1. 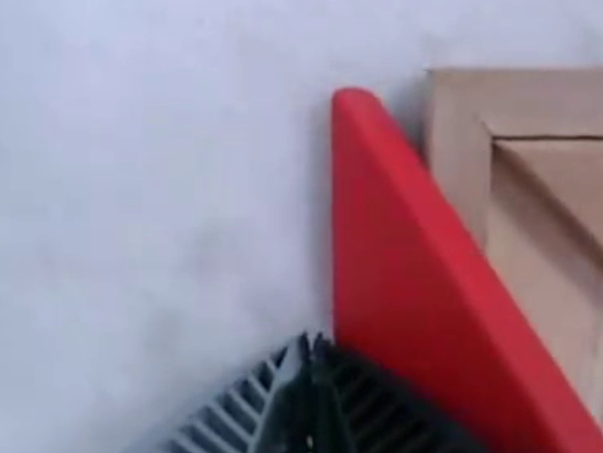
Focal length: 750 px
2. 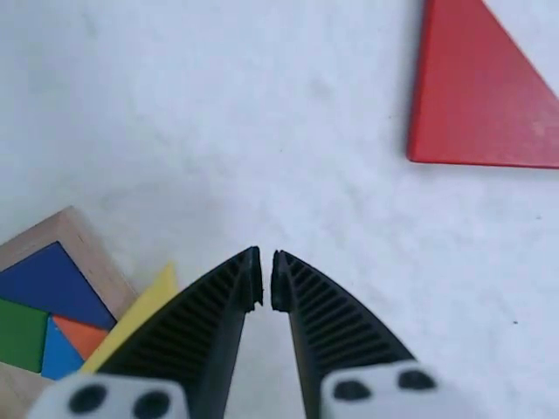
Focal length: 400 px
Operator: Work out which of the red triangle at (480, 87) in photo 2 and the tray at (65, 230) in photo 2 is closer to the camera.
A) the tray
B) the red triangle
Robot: B
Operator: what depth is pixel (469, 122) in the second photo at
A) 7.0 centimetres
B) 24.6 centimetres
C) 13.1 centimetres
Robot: C
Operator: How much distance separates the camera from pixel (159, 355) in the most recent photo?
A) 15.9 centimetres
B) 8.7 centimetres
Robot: B
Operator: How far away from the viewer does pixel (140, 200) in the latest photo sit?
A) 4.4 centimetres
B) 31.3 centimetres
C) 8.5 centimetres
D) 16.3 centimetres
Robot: D
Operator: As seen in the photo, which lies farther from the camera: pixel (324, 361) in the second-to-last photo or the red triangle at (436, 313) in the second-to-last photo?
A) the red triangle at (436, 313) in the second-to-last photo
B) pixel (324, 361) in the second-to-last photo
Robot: B
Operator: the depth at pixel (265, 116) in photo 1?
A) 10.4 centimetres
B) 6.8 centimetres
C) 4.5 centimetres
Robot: A
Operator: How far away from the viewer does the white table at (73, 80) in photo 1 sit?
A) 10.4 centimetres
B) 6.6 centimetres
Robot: A
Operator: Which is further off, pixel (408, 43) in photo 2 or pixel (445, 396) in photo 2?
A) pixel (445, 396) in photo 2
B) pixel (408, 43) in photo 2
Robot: B
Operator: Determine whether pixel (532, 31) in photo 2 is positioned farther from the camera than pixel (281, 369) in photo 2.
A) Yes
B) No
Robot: B
